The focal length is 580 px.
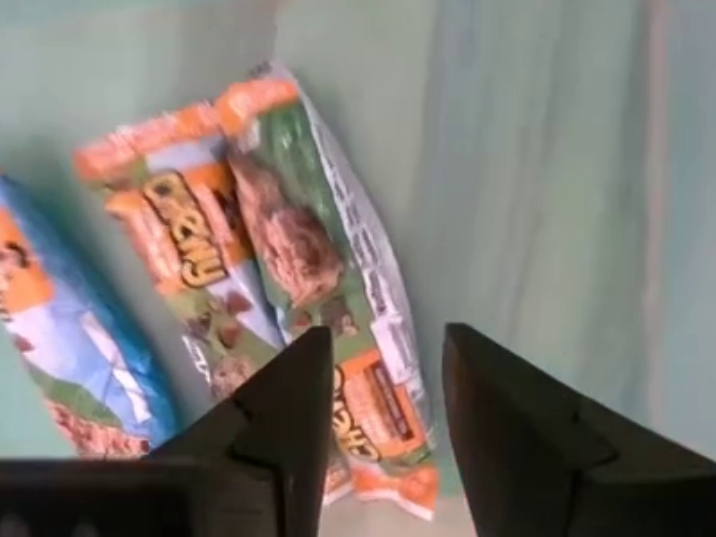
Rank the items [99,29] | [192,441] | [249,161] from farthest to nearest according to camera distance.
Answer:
[99,29]
[249,161]
[192,441]

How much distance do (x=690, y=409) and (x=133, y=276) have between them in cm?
18.5

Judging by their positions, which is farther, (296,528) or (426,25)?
(426,25)

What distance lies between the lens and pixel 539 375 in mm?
85

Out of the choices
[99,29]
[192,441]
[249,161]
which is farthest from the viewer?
[99,29]

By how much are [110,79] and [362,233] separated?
0.09 metres

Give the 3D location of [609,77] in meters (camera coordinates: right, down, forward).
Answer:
(0.069, -0.053, 0.160)

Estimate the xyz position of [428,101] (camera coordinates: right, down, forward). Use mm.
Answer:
(20, -48, 167)

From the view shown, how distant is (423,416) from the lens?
174mm

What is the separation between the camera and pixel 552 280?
17.8 cm

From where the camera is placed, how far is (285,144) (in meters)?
0.15

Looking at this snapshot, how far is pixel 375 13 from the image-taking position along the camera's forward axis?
0.532 feet

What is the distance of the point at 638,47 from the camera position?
157 millimetres

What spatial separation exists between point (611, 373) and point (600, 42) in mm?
99

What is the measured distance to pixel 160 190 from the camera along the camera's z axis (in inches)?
6.32

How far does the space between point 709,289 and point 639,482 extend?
148 millimetres

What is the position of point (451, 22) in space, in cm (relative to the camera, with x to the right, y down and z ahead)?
(2.6, -6.9, 16.0)

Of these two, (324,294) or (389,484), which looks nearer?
(324,294)

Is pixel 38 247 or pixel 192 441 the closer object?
pixel 192 441

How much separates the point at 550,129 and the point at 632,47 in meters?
0.03

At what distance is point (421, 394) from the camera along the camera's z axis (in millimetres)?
173

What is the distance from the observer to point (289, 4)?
0.538ft

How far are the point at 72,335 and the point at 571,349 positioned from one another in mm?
156
